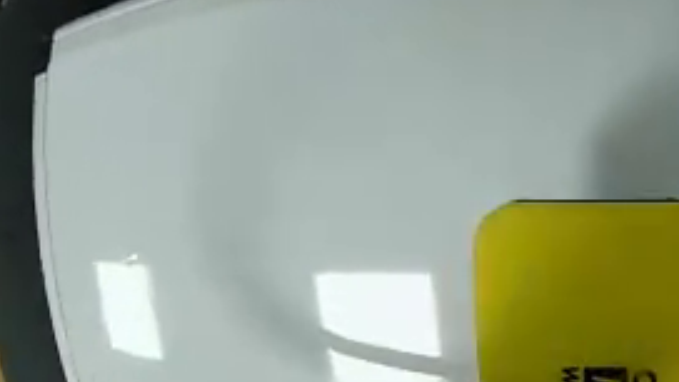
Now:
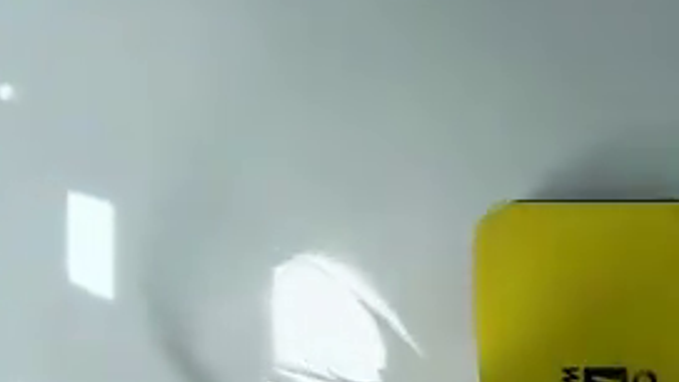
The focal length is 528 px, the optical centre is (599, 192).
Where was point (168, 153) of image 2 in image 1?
[411, 222]
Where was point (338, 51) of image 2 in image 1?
[608, 99]
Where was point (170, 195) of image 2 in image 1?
[424, 263]
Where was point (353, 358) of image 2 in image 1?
hidden
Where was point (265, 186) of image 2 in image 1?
hidden
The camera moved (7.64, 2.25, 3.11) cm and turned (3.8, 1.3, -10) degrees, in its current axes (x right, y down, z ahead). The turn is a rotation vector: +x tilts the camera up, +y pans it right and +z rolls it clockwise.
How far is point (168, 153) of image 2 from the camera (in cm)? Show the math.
In image 1: (411, 222)
Lens distortion: too large to triangulate
Depth ≈ 13.2 cm
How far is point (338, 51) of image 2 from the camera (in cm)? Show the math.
In image 1: (608, 99)
Lens distortion: too large to triangulate
Depth ≈ 13.1 cm
